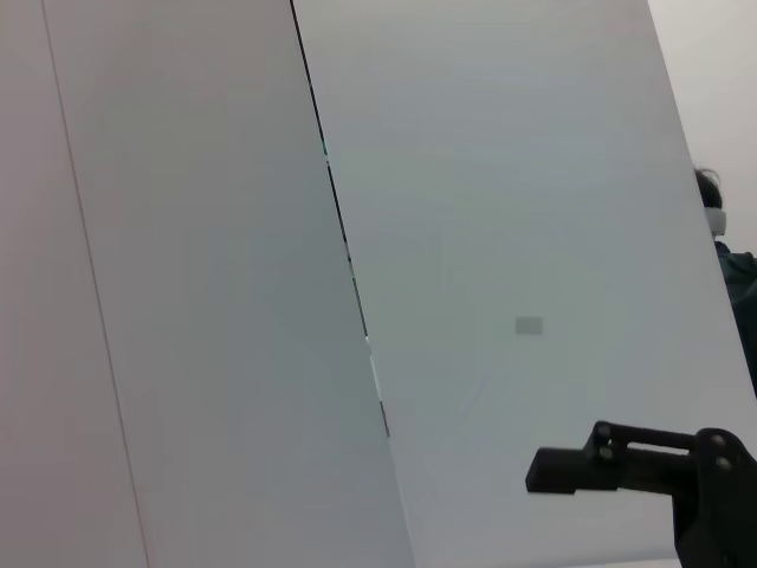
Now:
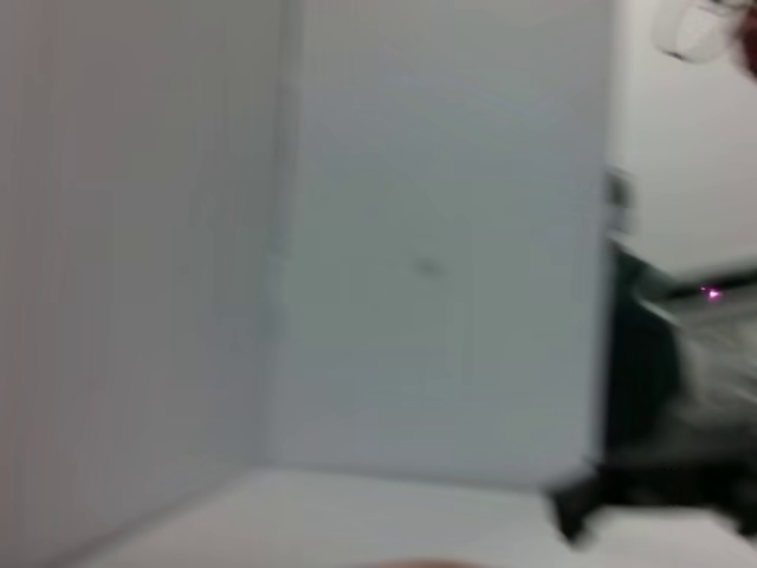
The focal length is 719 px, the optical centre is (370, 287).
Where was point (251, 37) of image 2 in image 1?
[301, 146]
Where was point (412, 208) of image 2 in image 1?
[503, 271]
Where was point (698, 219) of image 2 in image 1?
out of view
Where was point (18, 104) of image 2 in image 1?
[96, 280]
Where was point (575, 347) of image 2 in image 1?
[724, 378]
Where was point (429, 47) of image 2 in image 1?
[479, 107]
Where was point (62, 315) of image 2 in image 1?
[181, 478]
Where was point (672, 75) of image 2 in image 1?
[726, 59]
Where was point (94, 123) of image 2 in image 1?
[172, 276]
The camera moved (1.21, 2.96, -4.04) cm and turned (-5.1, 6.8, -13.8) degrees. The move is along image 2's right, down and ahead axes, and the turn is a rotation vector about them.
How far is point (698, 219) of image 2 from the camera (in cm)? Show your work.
Same point in image 1: out of view, so can't triangulate
Depth ≈ 206.9 cm
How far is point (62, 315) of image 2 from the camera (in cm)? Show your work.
Same point in image 1: (181, 478)
Lens distortion: small
Corrected for the turn = (181, 478) rotated by (5.1, -6.8, 13.8) degrees = (57, 356)
Parallax in y = 356 - 315 = 41 px
Pixels from centre = 356 - 287 = 69 px
Depth = (focal length · move down - pixels from centre · move ahead) / parallax = (719 · 2.96 - 69 · (-4.04)) / 41 = (2128.24 - (-278.76)) / 41 = 2407 / 41 = 58.7 cm
